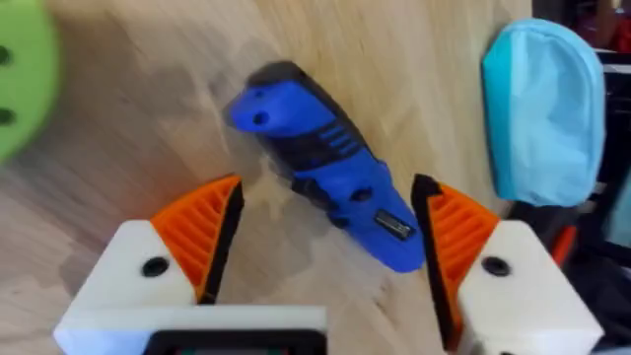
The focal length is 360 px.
Q: Can you tell if the blue powered screwdriver at (330,169) is closer to the camera than the spot at (285,103)?
A: no
Q: Give me the direct distance from the spot at (237,297) to the blue powered screwdriver at (330,169). Answer in mm.
A: about 101 millimeters
Q: What's the camera depth reading for the spot at (52,295) in mm?
A: about 156 millimeters
Q: how far away is the spot at (237,297) from the camera in this shot
Answer in mm.
A: about 225 millimeters
Q: Estimate how far from the lens the spot at (26,198) is. Answer in mm.
A: about 141 millimeters
Q: Which is closest to the camera between the spot at (397,162) and the spot at (203,92)?
A: the spot at (203,92)
Q: Find the depth of the spot at (589,98). Answer in mm.
A: about 331 millimeters
